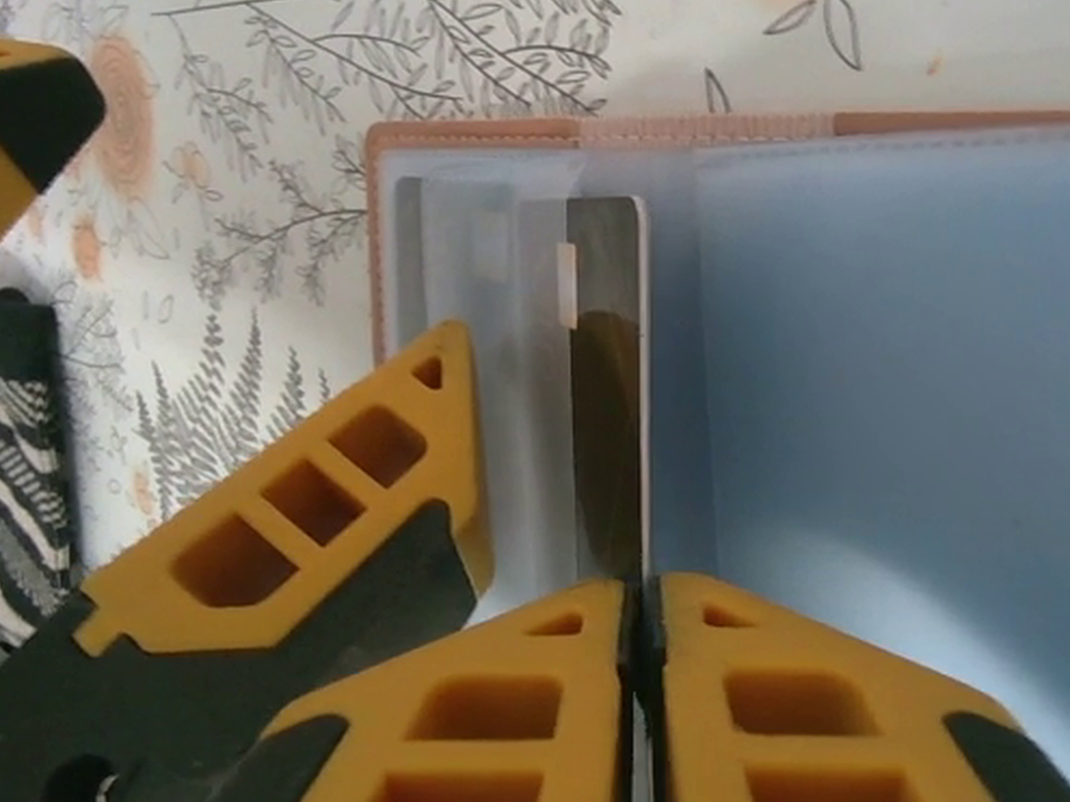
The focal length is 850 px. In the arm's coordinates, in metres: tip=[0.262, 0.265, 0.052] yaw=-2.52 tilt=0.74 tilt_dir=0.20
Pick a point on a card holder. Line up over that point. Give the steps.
Card holder: pixel (939, 444)
Going straight down, the gripper lands at: (780, 530)
Offset right in the image ≈ 0.020 m
Offset up in the image ≈ 0.016 m
Image right, in the arm's axes = (cos(yaw), sin(yaw)) = (cos(-2.52), sin(-2.52)) = (-0.813, -0.582)
Image up, in the arm's axes = (-sin(yaw), cos(yaw)) = (0.582, -0.813)
Move = offset right × image right + offset up × image up = 0.020 × (-0.813, -0.582) + 0.016 × (0.582, -0.813) = (-0.007, -0.025) m
New position = tip + move = (0.262, 0.265) + (-0.007, -0.025) = (0.255, 0.240) m
Distance to move = √((-0.007)² + (-0.025)²) = 0.026 m
Already lined up (within 0.02 m)? 0.026 ≥ 0.02, so no
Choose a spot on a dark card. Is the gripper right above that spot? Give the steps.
Dark card: pixel (608, 379)
Going straight down, the gripper lands at: (780, 530)
Offset right in the image ≈ -0.013 m
Offset up in the image ≈ 0.023 m
Image right, in the arm's axes = (cos(yaw), sin(yaw)) = (cos(-2.52), sin(-2.52)) = (-0.813, -0.582)
Image up, in the arm's axes = (-sin(yaw), cos(yaw)) = (0.582, -0.813)
Move = offset right × image right + offset up × image up = -0.013 × (-0.813, -0.582) + 0.023 × (0.582, -0.813) = (0.024, -0.011) m
New position = tip + move = (0.262, 0.265) + (0.024, -0.011) = (0.286, 0.254) m
Distance to move = √(0.024² + (-0.011)²) = 0.026 m
Lined up (within 0.02 m)? 0.026 ≥ 0.02, so no
